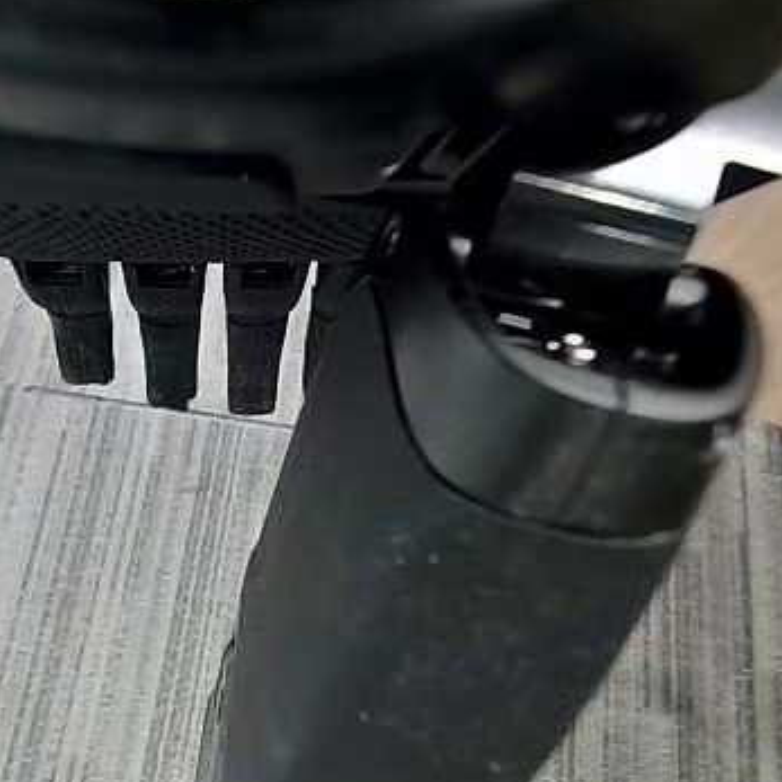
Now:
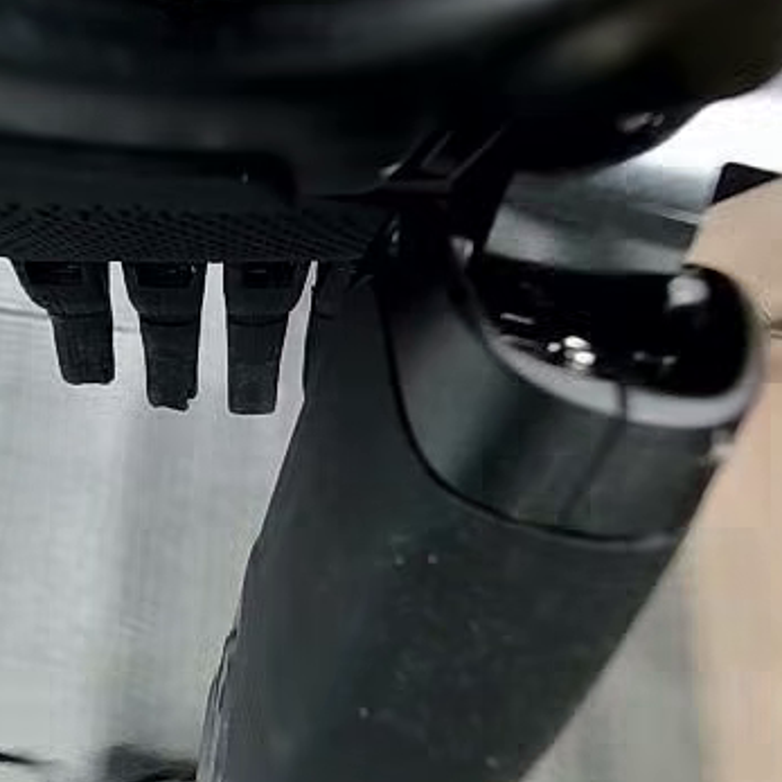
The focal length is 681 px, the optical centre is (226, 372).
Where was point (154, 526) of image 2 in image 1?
hidden
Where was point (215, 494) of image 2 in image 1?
hidden
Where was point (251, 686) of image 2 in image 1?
on the gripper
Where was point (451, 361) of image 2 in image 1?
on the gripper
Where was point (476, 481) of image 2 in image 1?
on the gripper
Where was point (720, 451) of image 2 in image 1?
on the gripper
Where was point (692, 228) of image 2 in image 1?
on the gripper
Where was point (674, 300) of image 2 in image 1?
on the gripper
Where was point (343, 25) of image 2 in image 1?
on the gripper
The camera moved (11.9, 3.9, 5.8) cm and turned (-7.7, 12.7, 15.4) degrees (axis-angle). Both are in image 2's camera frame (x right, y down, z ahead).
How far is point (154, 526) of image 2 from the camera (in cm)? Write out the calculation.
In image 1: hidden, so can't triangulate
Depth ≈ 57.4 cm
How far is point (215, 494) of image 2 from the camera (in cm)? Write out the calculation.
In image 1: hidden, so can't triangulate
Depth ≈ 58.2 cm
